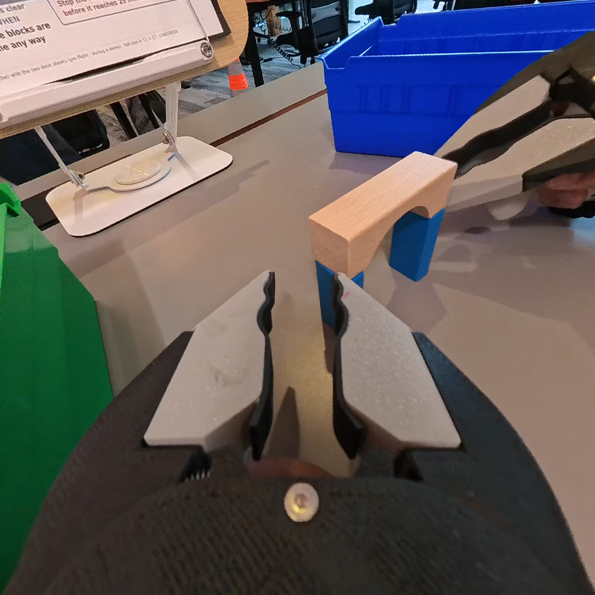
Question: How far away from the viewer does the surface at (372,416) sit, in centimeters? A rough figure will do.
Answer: 7 cm.

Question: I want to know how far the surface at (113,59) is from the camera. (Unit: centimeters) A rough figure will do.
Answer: 26 cm.

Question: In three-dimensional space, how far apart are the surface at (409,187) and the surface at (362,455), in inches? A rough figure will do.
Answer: 5 in.

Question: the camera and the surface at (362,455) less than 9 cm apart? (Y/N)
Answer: Y.

